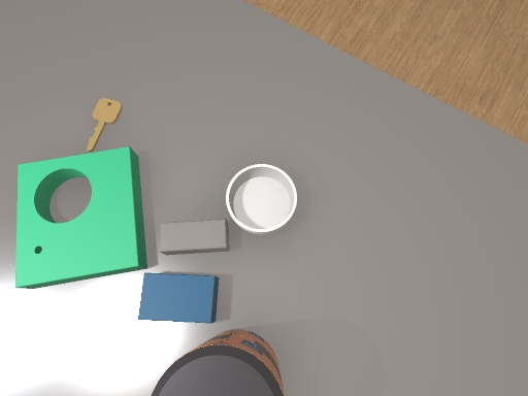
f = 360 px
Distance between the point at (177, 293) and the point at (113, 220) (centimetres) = 8.1
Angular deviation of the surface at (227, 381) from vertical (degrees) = 90
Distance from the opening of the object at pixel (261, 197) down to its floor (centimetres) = 1.9
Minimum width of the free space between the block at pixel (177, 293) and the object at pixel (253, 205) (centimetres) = 4.3
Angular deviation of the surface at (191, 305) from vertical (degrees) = 90
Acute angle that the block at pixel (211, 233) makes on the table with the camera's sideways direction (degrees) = 3
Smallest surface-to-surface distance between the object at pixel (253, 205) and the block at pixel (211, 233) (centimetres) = 0.5
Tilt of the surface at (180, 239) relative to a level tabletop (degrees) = 0
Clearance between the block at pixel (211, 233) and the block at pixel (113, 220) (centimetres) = 1.7
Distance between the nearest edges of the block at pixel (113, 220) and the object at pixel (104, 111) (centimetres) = 1.2
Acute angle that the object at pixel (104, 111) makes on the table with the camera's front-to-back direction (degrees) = 19
